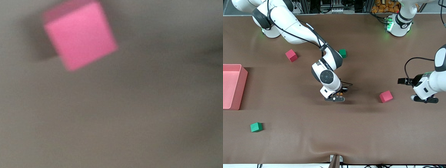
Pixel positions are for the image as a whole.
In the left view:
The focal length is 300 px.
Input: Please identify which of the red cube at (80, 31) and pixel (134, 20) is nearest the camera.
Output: The red cube at (80, 31).
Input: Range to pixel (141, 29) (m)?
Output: ~0.394 m.
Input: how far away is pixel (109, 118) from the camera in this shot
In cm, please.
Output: ~44.5 cm.
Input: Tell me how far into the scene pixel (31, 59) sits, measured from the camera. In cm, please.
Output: ~37.6 cm.
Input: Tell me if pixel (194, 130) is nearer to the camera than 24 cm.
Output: No.
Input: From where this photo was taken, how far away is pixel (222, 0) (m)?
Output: ~0.406 m.
